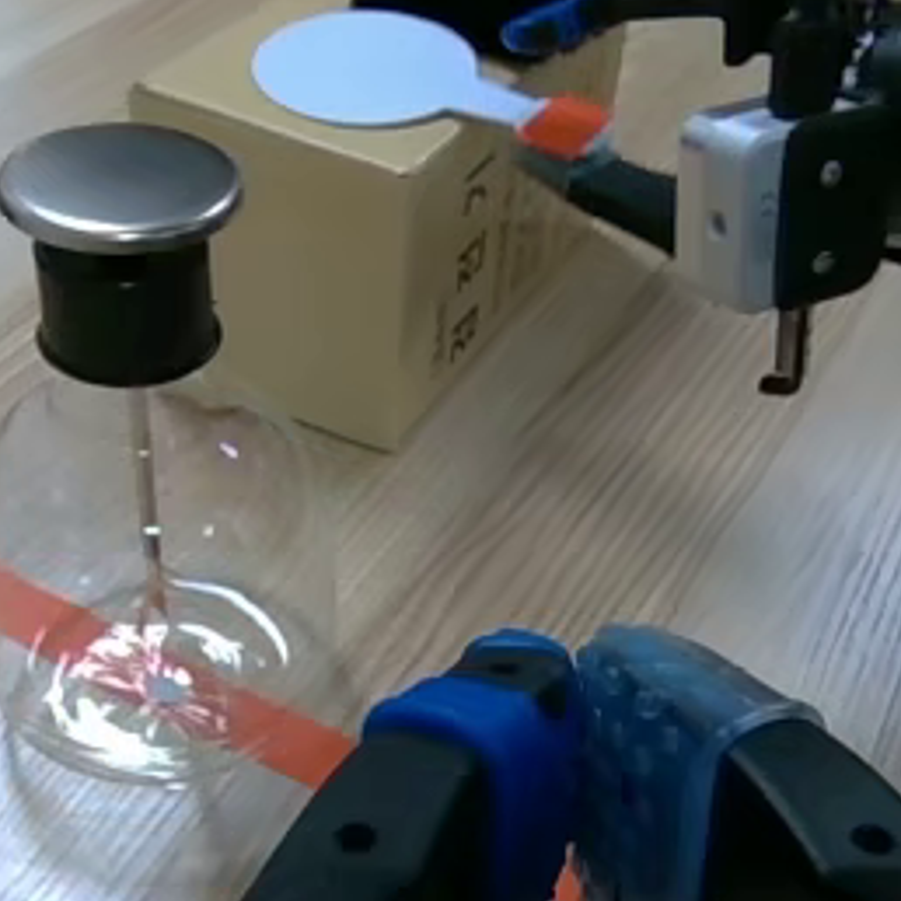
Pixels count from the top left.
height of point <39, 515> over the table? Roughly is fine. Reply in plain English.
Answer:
Measured up from the table, point <39, 515> is at 0.08 m.
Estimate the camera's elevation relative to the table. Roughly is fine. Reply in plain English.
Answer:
The camera is 0.30 m above the table.
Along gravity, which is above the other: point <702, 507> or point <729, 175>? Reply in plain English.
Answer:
Of point <702, 507> and point <729, 175>, point <729, 175> is higher.
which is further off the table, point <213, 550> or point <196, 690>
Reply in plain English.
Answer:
The one that's higher is point <213, 550>.
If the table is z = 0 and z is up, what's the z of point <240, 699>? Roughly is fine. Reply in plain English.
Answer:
Point <240, 699> is 0.02 m above the table.
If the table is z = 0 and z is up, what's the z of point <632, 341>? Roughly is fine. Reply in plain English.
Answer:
Relative to the table, the height of point <632, 341> is 0.00 m.
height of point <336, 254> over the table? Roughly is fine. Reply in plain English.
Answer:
Point <336, 254> is 0.07 m above the table.
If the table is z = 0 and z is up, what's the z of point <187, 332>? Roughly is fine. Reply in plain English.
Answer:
Point <187, 332> is 0.13 m above the table.
